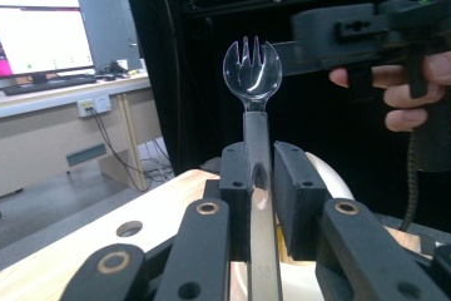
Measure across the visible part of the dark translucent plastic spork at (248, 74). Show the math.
Real size: about 2.7 cm
Edges: (223, 74), (281, 74)
Size in the image = 281 - 223 = 58 px
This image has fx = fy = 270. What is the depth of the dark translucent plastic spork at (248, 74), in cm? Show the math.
Depth = focal length * real size / size in the image = 270 * 2.7 / 58 = 12.6 cm
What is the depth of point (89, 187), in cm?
187.1
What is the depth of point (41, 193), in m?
1.824
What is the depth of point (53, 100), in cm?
130.0
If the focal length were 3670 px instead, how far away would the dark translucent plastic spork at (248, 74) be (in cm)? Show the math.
Depth = focal length * real size / size in the image = 3670 * 2.7 / 58 = 170.8 cm
